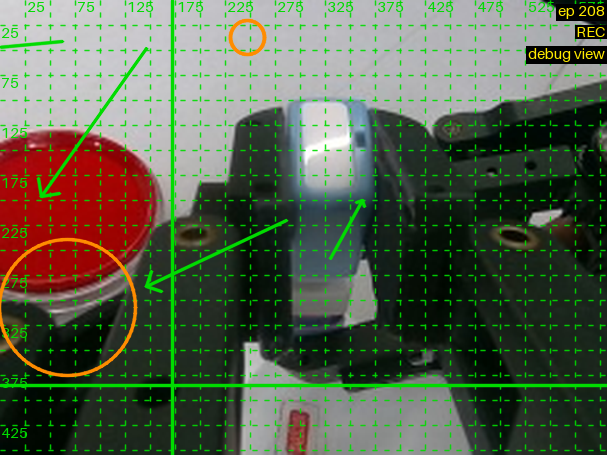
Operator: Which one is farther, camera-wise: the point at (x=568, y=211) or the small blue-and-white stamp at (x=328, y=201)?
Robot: the point at (x=568, y=211)
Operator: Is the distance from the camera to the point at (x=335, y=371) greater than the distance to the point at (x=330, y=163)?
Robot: yes
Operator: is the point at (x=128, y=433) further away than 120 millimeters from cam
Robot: no
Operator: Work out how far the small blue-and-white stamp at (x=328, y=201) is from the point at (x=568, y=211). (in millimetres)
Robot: around 82 millimeters
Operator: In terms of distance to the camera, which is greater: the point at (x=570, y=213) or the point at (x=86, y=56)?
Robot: the point at (x=86, y=56)
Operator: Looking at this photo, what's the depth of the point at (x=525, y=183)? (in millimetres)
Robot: around 141 millimeters
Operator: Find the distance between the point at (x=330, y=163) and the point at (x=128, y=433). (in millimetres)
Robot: around 64 millimeters
